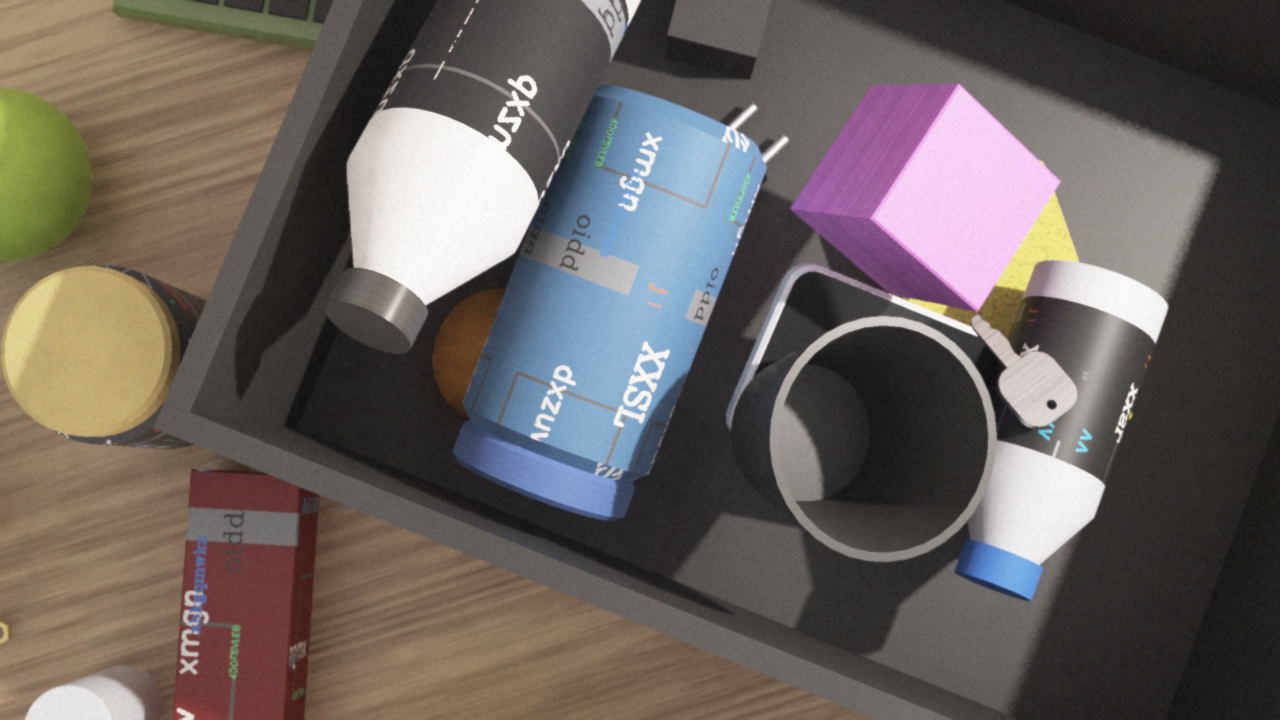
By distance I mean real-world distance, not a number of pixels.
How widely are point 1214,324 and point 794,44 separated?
214 millimetres

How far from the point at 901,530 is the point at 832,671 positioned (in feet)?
0.218

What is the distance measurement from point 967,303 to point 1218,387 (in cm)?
18.1

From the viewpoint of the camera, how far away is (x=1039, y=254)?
26.14 inches

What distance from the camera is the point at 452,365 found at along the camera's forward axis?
2.092 ft

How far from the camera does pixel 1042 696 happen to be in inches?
26.84

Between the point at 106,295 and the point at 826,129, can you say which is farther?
the point at 826,129

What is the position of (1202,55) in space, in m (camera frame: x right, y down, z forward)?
(0.232, -0.126, 0.676)

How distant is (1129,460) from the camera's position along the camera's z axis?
0.689 m

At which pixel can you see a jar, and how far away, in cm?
[608, 303], 56.3 cm

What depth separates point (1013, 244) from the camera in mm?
574

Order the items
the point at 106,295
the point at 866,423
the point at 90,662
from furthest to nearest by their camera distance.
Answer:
the point at 90,662 > the point at 866,423 > the point at 106,295

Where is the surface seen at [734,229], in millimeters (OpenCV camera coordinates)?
(34, -47, 584)

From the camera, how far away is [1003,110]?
70.0 cm

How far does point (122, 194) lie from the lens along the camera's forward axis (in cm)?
69.8

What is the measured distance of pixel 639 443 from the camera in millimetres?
578

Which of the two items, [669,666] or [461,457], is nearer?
[461,457]

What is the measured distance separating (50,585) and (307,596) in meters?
0.111
